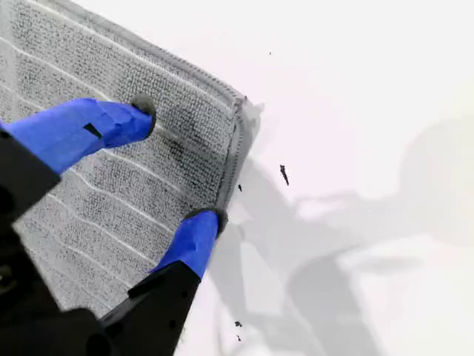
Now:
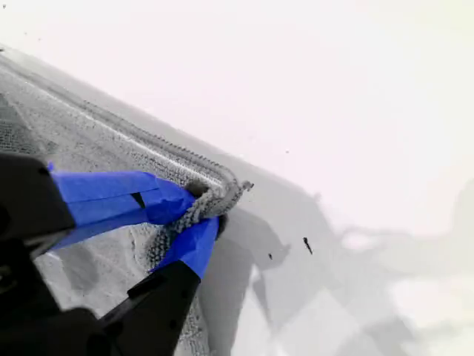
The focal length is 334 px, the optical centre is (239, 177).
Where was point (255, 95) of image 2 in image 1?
out of view
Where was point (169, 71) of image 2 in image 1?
out of view
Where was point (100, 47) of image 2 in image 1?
out of view
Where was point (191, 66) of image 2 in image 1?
out of view
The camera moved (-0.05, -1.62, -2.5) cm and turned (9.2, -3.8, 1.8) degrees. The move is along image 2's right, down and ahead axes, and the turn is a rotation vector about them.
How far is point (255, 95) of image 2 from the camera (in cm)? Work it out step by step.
Match in image 1: out of view, so can't triangulate
Estimated depth ≈ 15.2 cm
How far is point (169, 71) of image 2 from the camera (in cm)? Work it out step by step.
Match in image 1: out of view, so can't triangulate
Estimated depth ≈ 16.7 cm
